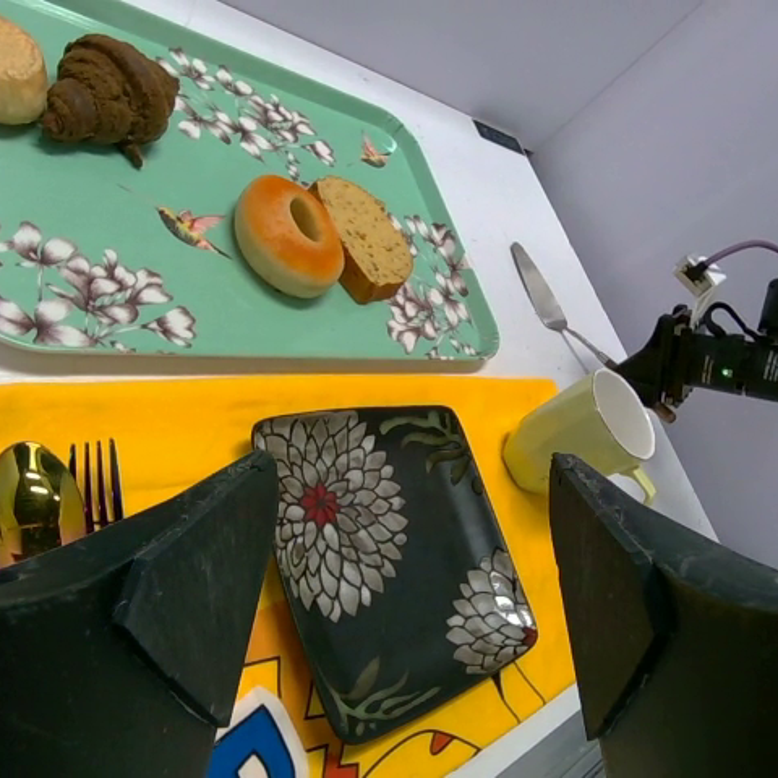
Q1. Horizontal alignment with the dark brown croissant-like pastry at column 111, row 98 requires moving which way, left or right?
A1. left

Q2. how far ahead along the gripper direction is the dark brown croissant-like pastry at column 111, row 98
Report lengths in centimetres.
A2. 31.3

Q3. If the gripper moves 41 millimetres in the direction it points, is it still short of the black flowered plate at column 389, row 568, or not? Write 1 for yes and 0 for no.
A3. 1

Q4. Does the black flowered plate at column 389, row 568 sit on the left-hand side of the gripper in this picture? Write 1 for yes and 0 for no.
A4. 1

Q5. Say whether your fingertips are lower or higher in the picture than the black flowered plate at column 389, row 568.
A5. higher

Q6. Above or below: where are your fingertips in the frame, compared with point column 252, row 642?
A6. above

